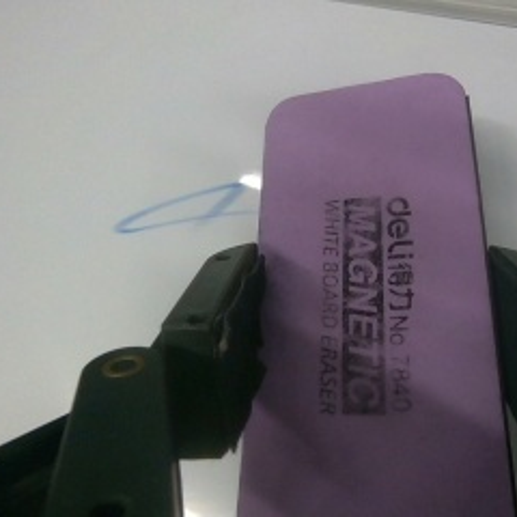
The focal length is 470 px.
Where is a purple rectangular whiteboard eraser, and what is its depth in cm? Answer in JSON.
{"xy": [373, 438], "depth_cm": 7.8}
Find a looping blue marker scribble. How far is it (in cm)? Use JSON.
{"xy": [231, 190], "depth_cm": 14.9}
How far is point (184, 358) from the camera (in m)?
0.069
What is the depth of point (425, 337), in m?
0.082
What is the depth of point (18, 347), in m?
0.147
